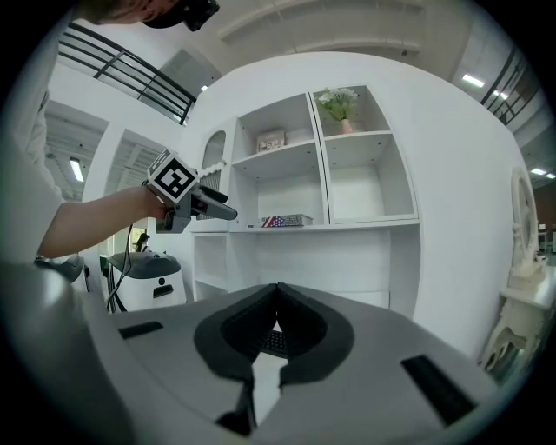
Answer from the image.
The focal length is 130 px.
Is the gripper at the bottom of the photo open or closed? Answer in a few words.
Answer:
Closed, with the tips together
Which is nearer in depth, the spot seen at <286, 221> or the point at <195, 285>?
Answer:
The spot seen at <286, 221>.
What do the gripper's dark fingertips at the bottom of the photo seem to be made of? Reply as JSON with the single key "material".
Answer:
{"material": "rubber or soft plastic"}
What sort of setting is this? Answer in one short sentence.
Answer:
It is a bright indoor space with a white shelving unit against a white wall.
